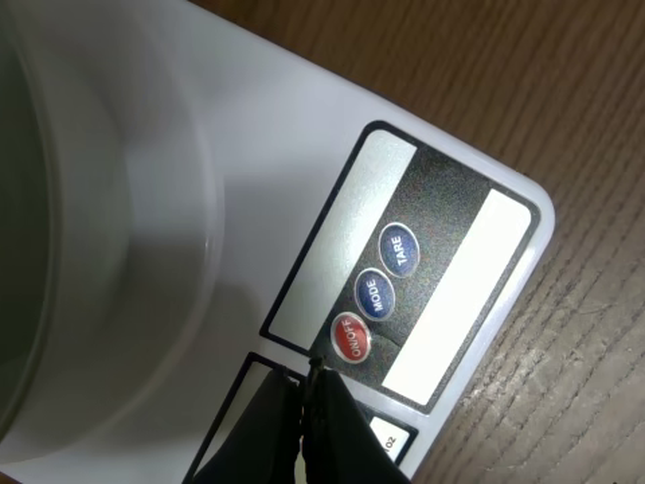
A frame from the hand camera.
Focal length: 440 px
Check whether point 472,422 lies at a greater depth than point 246,36. yes
Check whether point 59,47 lies at a greater depth than point 515,31. no
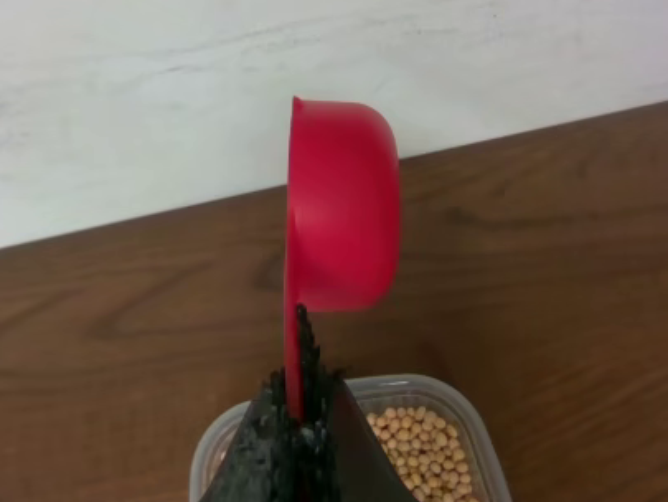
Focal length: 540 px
Check whether point 533,435 lies at a greater depth than point 625,142. no
Check whether point 238,70 lies at a greater depth than point 431,174. no
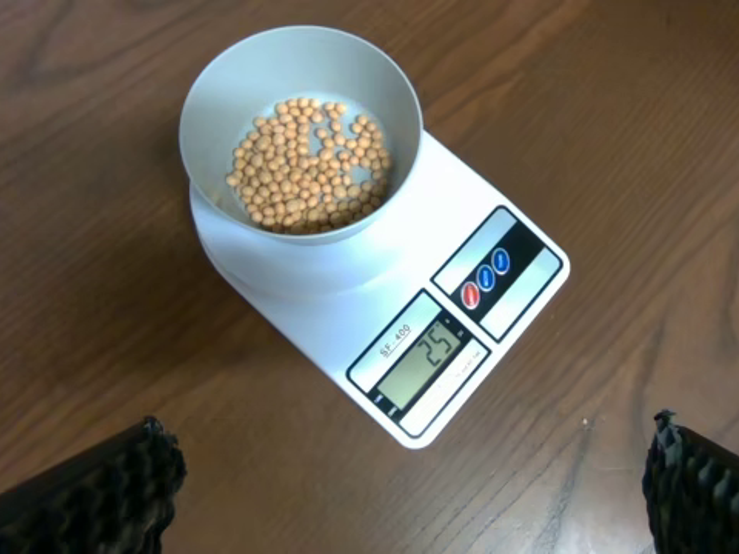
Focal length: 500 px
Check whether point 559,50 lies at a greater depth than point 239,150. yes
Check whether point 593,243 lies at a greater depth than point 336,34. yes
